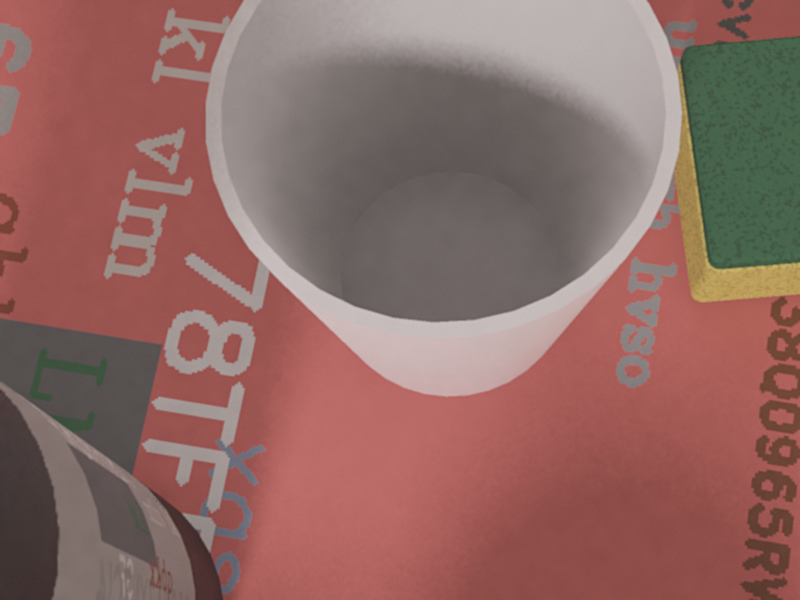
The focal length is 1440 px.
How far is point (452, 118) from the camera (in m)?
0.361
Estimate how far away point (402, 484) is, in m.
0.367
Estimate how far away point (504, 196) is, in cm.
38.4
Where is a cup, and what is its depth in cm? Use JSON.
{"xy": [443, 167], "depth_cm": 38.4}
